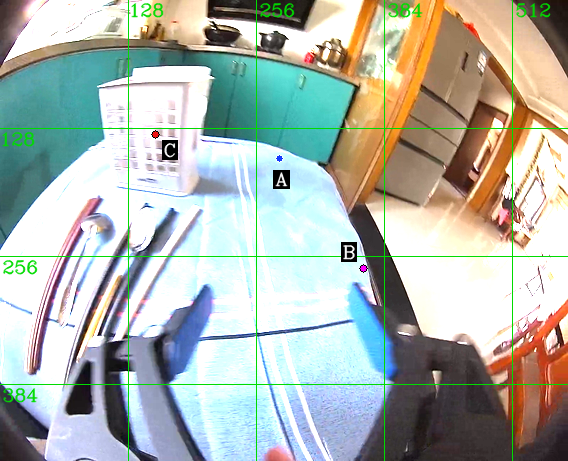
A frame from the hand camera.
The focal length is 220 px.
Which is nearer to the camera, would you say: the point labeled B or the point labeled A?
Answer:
point labeled B
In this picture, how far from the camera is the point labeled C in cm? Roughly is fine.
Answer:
21
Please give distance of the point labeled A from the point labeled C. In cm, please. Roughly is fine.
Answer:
24
